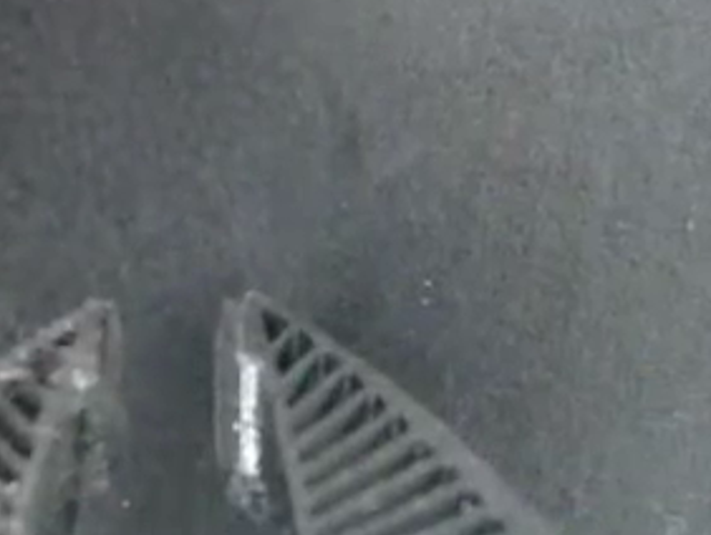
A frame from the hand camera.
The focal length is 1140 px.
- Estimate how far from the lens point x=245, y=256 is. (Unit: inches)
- Point x=245, y=256 sits about 6.9 inches away.
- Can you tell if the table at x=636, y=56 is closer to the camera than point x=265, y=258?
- nope
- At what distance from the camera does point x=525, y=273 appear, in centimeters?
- That's 20.1 centimeters.
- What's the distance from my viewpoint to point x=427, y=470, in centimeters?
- Maybe 10.9 centimeters.
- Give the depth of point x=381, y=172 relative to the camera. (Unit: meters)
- Roughly 0.190 meters from the viewpoint.
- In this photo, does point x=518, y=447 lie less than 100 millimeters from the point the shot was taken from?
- nope
